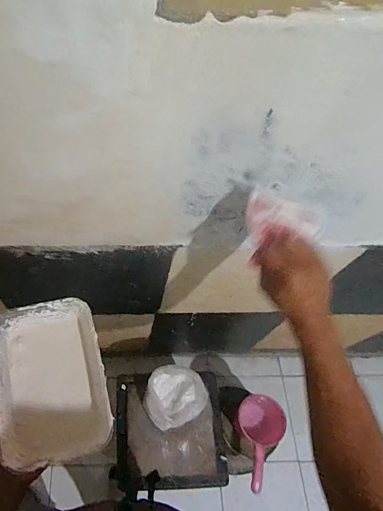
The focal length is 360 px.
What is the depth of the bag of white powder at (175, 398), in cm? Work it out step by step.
Opposite edges: (175, 364), (175, 428)
Physical span ≈ 17.4 cm
Span in pixels = 428 - 364 = 64 px
Distance from the camera = focal length · physical span / span in pixels = 360 · 17.4 / 64 = 97.9 cm
